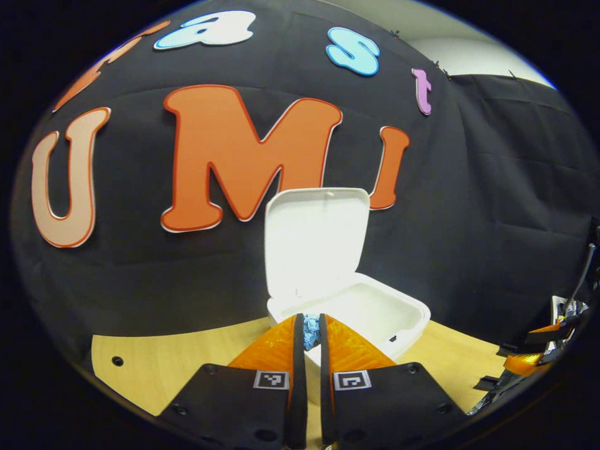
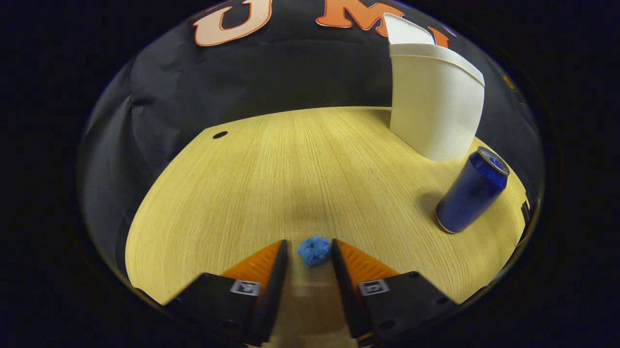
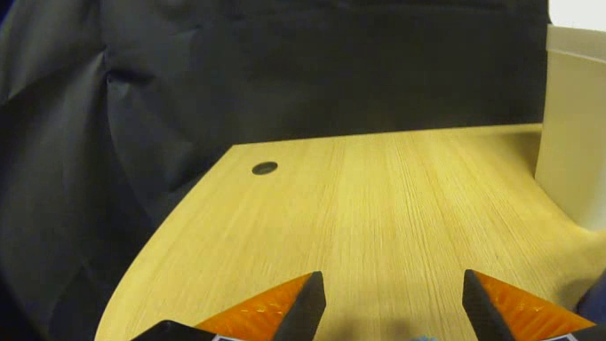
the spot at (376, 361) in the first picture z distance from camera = 7.1cm
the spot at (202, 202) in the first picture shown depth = 34.7cm
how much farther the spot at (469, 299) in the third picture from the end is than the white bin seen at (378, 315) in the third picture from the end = 22.4cm
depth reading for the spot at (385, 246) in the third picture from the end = 69.2cm
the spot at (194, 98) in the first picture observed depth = 25.2cm
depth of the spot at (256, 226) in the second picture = 16.6cm
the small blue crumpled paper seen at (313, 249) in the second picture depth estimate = 12.8cm
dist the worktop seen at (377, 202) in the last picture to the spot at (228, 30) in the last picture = 48.5cm
